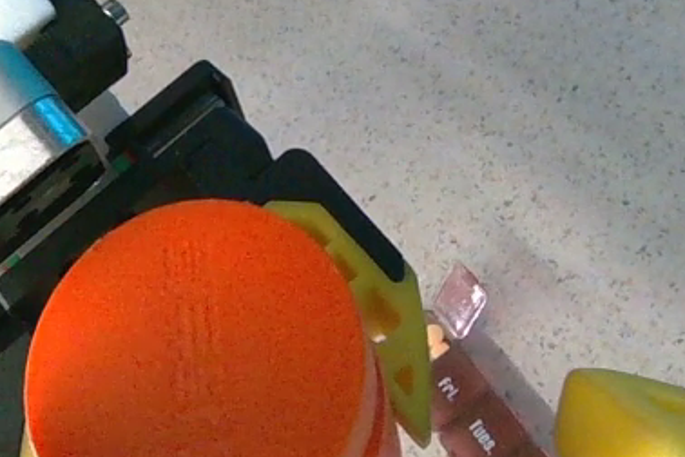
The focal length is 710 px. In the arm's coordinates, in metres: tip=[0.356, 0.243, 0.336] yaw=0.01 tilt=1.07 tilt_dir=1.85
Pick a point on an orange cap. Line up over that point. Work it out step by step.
Orange cap: at (200, 349)
Where the gripper would land: (259, 406)
Error right in the picture ≈ -0.001 m
Error up in the picture ≈ 0.005 m
Picture right, in the arm's axes = (cos(yaw), sin(yaw)) = (cos(0.01), sin(0.01)) = (1.000, 0.010)
Picture up, in the arm's axes = (-sin(yaw), cos(yaw)) = (-0.010, 1.000)
Move = error right × picture right + error up × picture up = -0.001 × (1.000, 0.010) + 0.005 × (-0.010, 1.000) = (-0.001, 0.005) m
New position = tip + move = (0.356, 0.243) + (-0.001, 0.005) = (0.355, 0.248) m
Distance to move = √((-0.001)² + 0.005²) = 0.005 m
Already lined up (within 0.02 m)? 0.005 < 0.02, so yes
